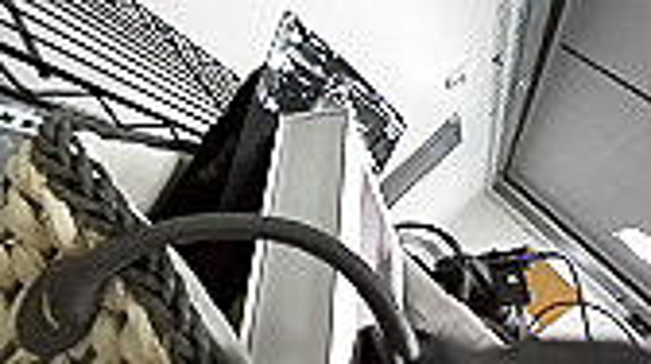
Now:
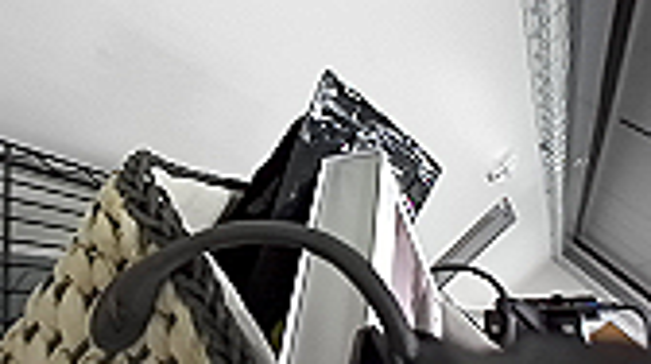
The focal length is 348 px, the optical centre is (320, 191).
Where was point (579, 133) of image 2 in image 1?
[527, 52]
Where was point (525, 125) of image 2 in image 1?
[483, 30]
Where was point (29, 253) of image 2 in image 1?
out of view
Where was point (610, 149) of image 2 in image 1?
[548, 78]
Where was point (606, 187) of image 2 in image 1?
[538, 119]
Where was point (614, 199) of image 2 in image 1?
[543, 131]
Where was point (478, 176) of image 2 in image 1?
[436, 81]
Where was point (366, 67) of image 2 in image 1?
out of view
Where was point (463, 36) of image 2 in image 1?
out of view
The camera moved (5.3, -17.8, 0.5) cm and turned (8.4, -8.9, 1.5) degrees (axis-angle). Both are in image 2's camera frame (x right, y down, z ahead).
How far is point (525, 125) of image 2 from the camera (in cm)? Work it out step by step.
Same point in image 1: (483, 30)
Lens distortion: small
With the camera's turn undone = (483, 30) rotated by (-8.4, 8.9, -1.5) degrees = (539, 73)
Shift in y = 73 − 125 = -52 px
Pixels from centre = 73 − 191 = -118 px
Depth = (focal length × move down − pixels from centre × move ahead) ÷ shift = (348 × (-17.8) − (-118) × 0.5) ÷ (-52) = (-6194.4 − (-59)) ÷ (-52) = -6135.4 ÷ (-52) = 118.0 cm
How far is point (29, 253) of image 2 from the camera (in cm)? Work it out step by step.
Same point in image 1: out of view, so can't triangulate
Estimated depth ≈ 53.0 cm
